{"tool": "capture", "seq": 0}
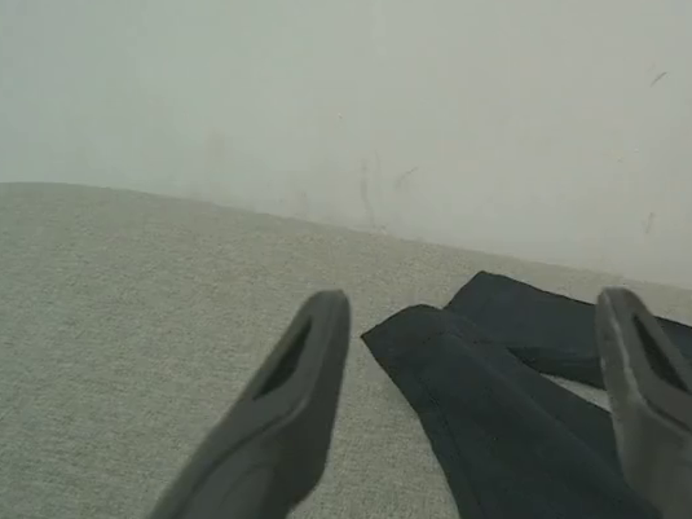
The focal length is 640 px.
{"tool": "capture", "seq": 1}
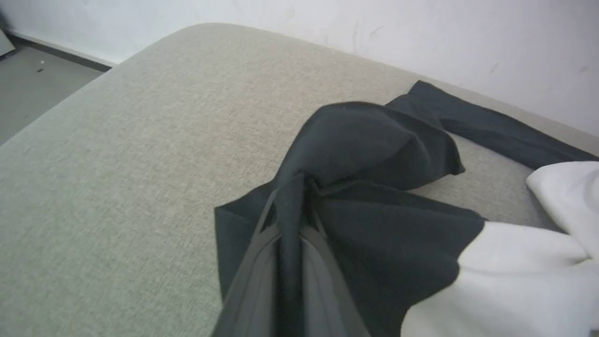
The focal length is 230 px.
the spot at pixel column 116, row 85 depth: 27.5 cm
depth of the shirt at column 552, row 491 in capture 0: 25.0 cm
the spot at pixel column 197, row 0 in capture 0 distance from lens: 56.6 cm
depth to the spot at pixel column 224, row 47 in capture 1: 34.1 cm
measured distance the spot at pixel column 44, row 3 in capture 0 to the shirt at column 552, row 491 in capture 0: 58.8 cm
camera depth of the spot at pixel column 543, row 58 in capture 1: 37.1 cm
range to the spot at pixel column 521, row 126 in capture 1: 25.2 cm
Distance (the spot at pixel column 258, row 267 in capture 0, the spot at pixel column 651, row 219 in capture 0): 34.7 cm
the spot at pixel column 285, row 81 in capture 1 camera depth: 28.5 cm
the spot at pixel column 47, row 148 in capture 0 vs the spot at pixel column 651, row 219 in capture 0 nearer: the spot at pixel column 651, row 219 in capture 0
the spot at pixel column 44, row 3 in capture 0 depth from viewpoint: 61.0 cm
